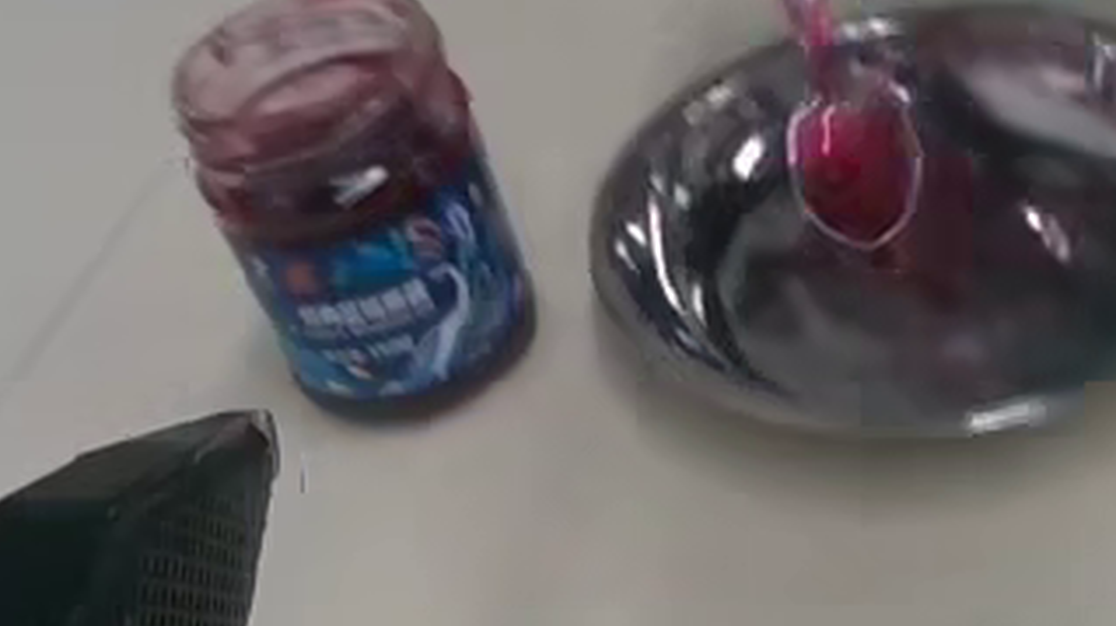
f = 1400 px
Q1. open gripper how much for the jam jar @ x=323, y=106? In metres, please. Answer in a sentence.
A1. For the jam jar @ x=323, y=106, the width is 0.052 m.

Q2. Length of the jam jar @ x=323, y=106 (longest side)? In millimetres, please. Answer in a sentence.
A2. Measured along its longest side, the jam jar @ x=323, y=106 is about 90 mm.

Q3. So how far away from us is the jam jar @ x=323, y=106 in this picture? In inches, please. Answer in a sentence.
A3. The distance between the lens and the jam jar @ x=323, y=106 is 10.1 in.

